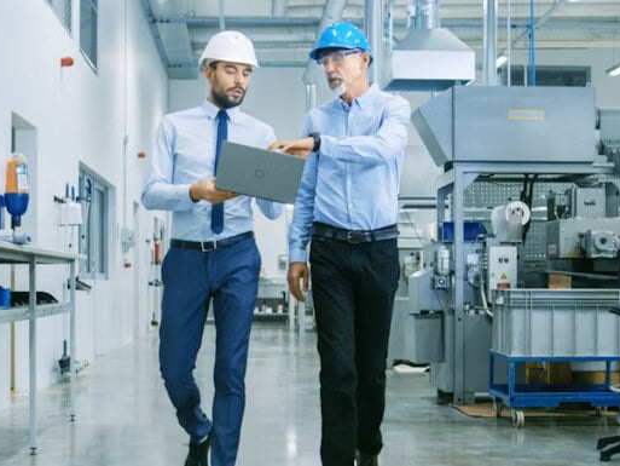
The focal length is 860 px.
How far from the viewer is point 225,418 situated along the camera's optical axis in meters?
2.67

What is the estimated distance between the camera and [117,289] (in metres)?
9.59

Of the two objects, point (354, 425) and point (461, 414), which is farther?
point (461, 414)

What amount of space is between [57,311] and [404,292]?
166 inches

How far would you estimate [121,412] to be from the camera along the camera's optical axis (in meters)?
4.87

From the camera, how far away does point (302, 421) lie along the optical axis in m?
4.60

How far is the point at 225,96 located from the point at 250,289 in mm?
636

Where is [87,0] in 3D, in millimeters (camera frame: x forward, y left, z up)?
(8120, 2103, 2195)

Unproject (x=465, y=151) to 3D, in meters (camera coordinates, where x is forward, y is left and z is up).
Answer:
(5.19, -0.93, 0.49)

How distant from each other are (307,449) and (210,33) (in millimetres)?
9918

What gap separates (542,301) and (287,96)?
36.5 ft

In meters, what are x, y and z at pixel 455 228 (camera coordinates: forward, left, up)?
(5.24, -0.88, 0.03)

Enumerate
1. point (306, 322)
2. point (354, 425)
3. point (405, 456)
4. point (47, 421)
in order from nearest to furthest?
point (354, 425)
point (405, 456)
point (47, 421)
point (306, 322)

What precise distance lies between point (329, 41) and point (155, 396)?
134 inches

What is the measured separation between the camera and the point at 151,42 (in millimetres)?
12484

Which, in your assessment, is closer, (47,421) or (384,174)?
(384,174)

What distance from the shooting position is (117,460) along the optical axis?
358cm

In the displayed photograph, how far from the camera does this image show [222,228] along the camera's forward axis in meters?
2.72

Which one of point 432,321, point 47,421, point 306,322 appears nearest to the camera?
point 47,421

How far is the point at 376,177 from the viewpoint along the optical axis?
286 cm

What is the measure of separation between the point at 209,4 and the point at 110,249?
16.6ft

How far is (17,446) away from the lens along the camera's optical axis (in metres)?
3.86
